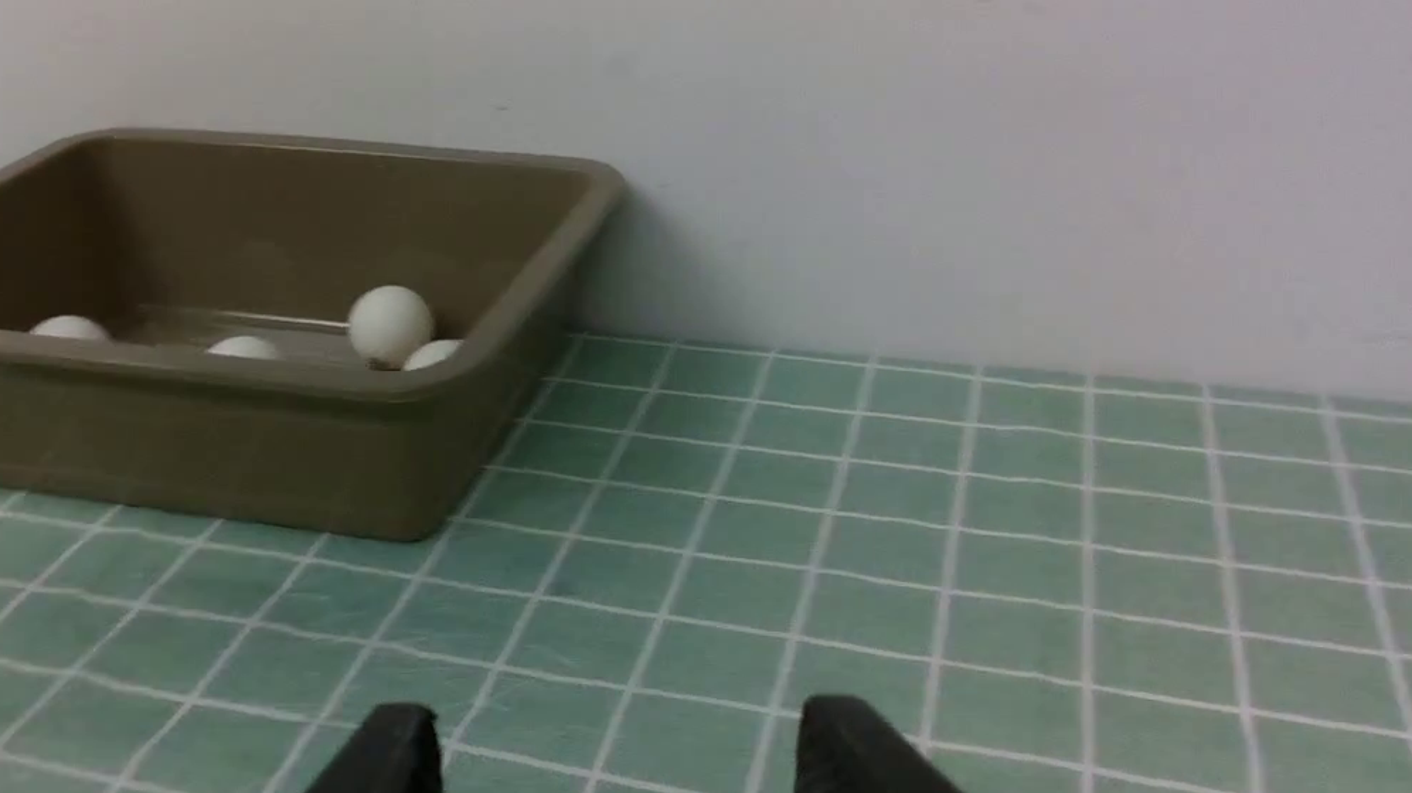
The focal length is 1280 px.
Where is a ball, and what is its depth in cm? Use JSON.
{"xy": [393, 320], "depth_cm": 59.9}
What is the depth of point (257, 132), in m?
0.654
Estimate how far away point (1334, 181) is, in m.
0.520
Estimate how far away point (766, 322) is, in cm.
62.6
